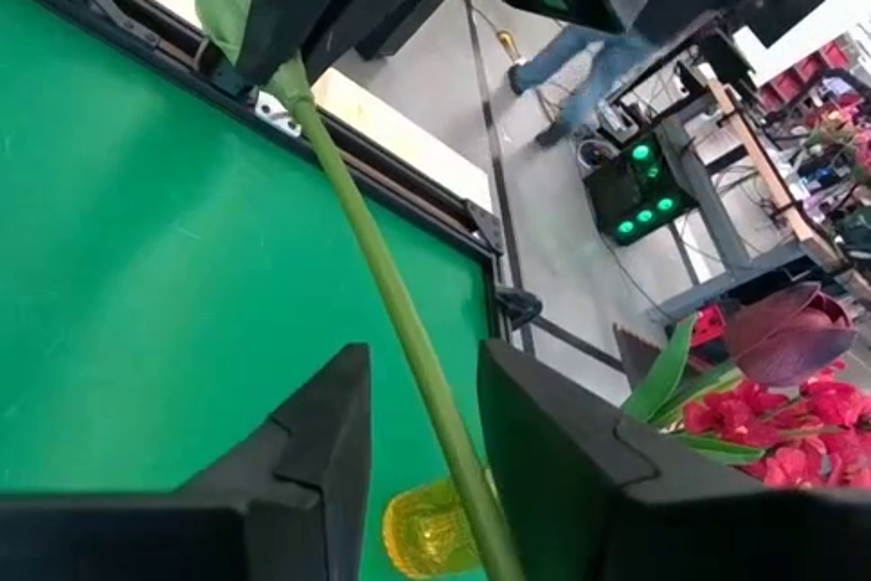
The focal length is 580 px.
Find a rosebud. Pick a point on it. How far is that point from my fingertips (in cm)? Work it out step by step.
Where the fingertips would meet: pixel (414, 368), depth ≈ 10.9 cm
Rosebud: pixel (792, 333), depth ≈ 22.4 cm
Forward = object depth − fingertip depth = 22.4 − 10.9 = 11.5 cm
Right of the fingertips ≈ 15.9 cm
Down from the fingertips ≈ 0.7 cm
Distance = √(forward² + right² + down²) = √(11.5² + 15.9² + 0.7²) = 19.6 cm
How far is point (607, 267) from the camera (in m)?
3.055
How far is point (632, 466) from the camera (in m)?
0.060
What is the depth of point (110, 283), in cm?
40.1
